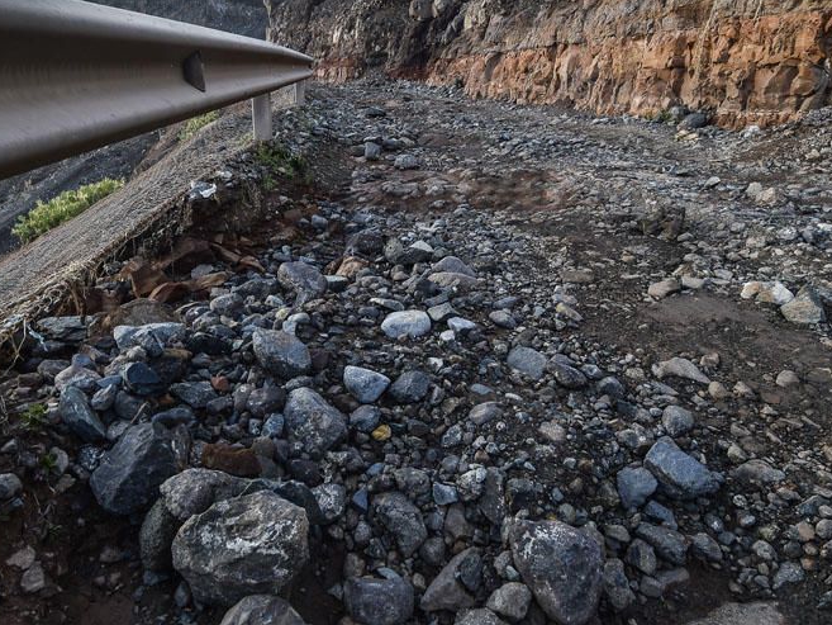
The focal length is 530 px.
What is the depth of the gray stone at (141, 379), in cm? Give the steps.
Edges: (119, 379), (165, 379)
Physical size ≈ 15.3 cm
Size in pixels = 165 - 119 = 46 px
Distance = focal length * physical size / size in pixels = 530 * 15.3 / 46 = 176.3 cm
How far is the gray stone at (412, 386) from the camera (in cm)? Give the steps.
Edges: (389, 386), (430, 386)
Physical size ≈ 14.8 cm
Size in pixels = 430 - 389 = 41 px
Distance = focal length * physical size / size in pixels = 530 * 14.8 / 41 = 191.3 cm
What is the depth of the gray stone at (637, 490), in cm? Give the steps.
Edges: (637, 466), (637, 508)
Physical size ≈ 12.6 cm
Size in pixels = 508 - 466 = 42 px
Distance = focal length * physical size / size in pixels = 530 * 12.6 / 42 = 159.0 cm
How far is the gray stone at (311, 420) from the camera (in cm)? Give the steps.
Edges: (312, 389), (312, 454)
Physical size ≈ 21.1 cm
Size in pixels = 454 - 389 = 65 px
Distance = focal length * physical size / size in pixels = 530 * 21.1 / 65 = 172.0 cm
